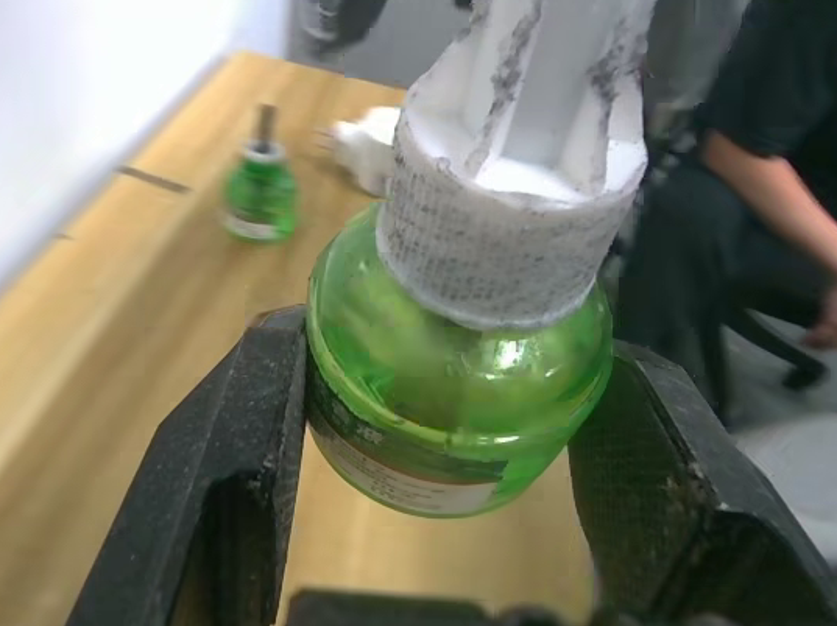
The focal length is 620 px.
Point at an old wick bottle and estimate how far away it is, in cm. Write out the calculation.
Position in the image: (262, 190)
Edge pixels: (228, 173), (292, 173)
Apparent span = 292 − 228 = 64 px
Actual span ≈ 3.6 cm
Depth = focal length × actual span ÷ apparent span = 620 × 3.6 ÷ 64 = 34.9 cm
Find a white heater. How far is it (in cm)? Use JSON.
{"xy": [363, 145], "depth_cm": 41.6}
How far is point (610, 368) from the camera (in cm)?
7.7
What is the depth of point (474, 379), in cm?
6.6
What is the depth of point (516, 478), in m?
0.076
